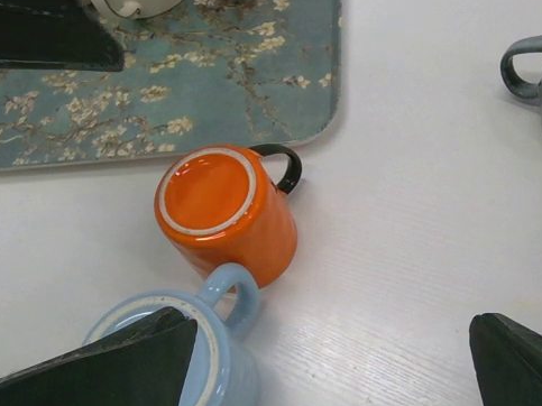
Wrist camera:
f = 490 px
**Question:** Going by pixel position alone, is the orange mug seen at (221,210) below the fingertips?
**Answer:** no

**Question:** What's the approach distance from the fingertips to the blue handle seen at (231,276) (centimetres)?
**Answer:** 11.8 cm

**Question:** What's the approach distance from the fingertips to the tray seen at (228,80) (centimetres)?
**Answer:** 36.0 cm

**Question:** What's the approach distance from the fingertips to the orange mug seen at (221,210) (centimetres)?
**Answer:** 15.2 cm

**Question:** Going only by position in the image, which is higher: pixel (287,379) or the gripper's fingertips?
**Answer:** the gripper's fingertips

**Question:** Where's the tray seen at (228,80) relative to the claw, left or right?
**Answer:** left

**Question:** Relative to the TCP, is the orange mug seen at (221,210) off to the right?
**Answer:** no

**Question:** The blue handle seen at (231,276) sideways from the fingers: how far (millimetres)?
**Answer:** left: 69 mm

